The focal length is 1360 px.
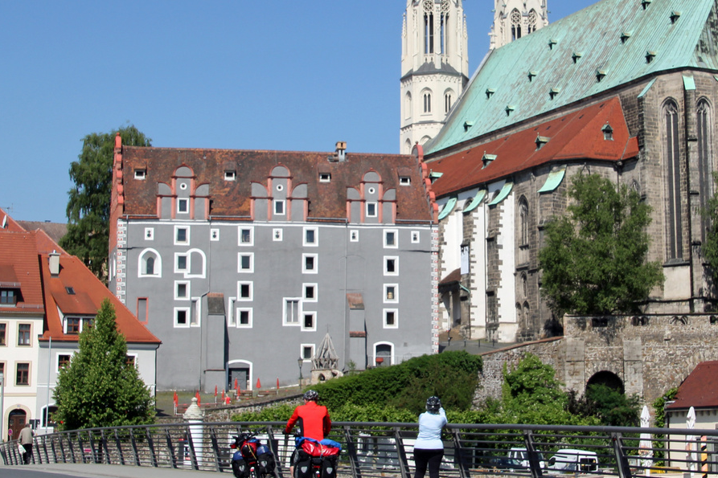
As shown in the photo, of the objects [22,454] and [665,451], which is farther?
[22,454]

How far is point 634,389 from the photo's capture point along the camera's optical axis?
196 feet

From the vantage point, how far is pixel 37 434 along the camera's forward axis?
2098 inches

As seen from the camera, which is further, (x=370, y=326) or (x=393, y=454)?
(x=370, y=326)

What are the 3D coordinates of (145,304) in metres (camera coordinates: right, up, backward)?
(-10.25, -3.12, -66.68)

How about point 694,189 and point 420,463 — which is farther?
point 694,189

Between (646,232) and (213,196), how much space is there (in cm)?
2214

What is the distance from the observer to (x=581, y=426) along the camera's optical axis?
14.8 metres

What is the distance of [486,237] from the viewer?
7838 cm

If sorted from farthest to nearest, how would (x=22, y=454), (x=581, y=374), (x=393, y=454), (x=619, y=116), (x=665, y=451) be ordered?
(x=619, y=116) → (x=581, y=374) → (x=22, y=454) → (x=393, y=454) → (x=665, y=451)

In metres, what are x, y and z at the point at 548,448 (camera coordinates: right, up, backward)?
(2.46, -2.72, -17.61)

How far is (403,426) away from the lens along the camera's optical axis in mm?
19633

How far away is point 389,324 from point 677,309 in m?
14.7

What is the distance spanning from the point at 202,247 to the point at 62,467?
35.3 m

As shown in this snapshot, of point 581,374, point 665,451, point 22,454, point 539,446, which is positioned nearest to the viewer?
point 665,451

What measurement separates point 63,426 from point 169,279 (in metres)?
16.3

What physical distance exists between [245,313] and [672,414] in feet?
75.2

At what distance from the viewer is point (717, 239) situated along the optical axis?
218 ft

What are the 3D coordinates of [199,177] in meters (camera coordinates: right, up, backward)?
(-8.03, 3.15, -69.36)

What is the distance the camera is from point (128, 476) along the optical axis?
26329 millimetres

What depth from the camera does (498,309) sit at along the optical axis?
7584 cm

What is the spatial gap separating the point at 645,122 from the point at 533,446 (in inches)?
2268

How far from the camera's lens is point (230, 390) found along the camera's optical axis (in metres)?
65.7
